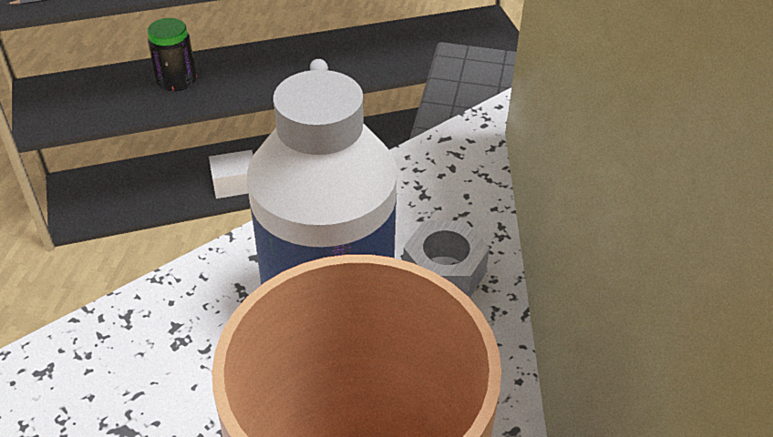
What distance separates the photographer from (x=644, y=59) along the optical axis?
21.2 centimetres

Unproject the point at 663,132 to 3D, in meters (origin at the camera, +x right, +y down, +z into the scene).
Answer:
(0.063, -0.019, 0.197)

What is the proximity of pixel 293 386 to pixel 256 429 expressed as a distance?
1.8 cm

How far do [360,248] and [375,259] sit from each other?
0.066 m

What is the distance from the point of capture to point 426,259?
1.206 ft

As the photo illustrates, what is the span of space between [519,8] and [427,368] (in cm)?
189.9

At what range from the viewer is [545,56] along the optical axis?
343mm

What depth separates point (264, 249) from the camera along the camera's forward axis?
32.1cm

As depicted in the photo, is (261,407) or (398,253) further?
(398,253)

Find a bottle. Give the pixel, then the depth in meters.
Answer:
[320,177], 0.294 meters

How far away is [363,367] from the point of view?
0.919 feet

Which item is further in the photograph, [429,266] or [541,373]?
[429,266]

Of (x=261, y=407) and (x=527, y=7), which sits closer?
(x=261, y=407)

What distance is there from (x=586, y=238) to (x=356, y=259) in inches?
2.93

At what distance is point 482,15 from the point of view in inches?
63.98

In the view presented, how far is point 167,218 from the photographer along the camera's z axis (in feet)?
5.046

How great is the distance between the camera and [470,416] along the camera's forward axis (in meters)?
0.253

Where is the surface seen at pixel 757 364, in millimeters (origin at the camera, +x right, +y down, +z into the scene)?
(62, 24, 146)
